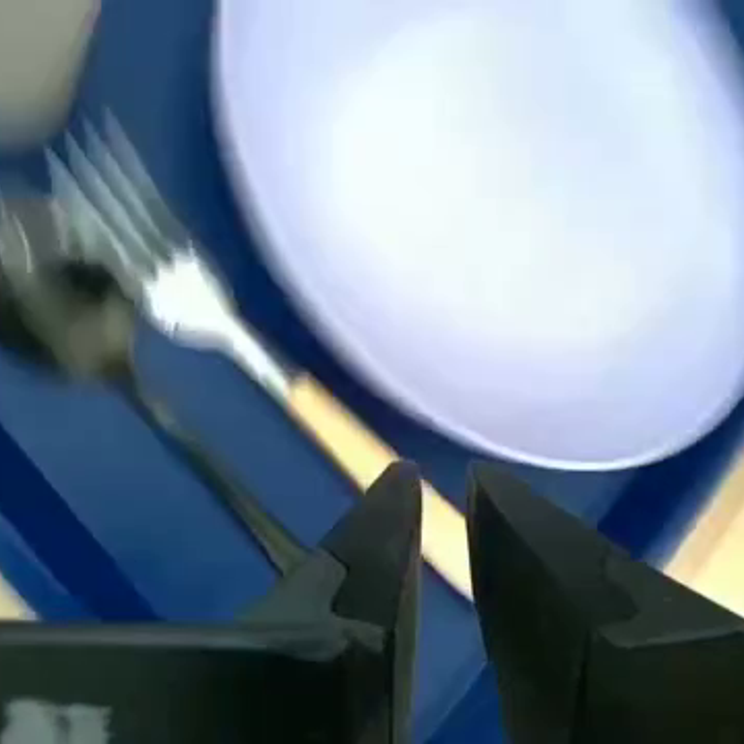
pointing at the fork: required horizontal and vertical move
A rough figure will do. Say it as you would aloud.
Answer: left eight centimetres, up three centimetres
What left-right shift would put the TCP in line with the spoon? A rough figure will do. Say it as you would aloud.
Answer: left ten centimetres
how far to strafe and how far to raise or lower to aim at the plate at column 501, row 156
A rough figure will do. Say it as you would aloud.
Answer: right four centimetres, up five centimetres
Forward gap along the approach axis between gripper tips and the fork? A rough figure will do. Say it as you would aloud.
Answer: ten centimetres
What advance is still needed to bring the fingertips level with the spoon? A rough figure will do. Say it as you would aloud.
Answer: eight centimetres
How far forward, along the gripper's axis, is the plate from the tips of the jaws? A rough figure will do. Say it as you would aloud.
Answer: eighteen centimetres
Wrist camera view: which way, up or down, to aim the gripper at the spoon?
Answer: up
